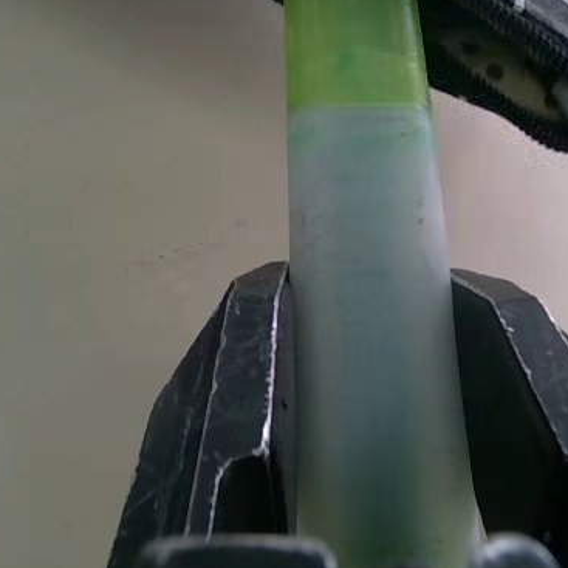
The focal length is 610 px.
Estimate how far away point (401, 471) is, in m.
0.076
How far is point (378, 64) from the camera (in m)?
0.095
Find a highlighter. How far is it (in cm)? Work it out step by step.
Location: (352, 171)
Edges: (289, 276), (449, 272)
Size in pixels = √((449 - 289)² + (276 - 272)²) = 160 px
Physical size ≈ 2.3 cm
Distance = focal length · physical size / size in pixels = 610 · 2.3 / 160 = 8.8 cm
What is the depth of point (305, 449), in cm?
7.8
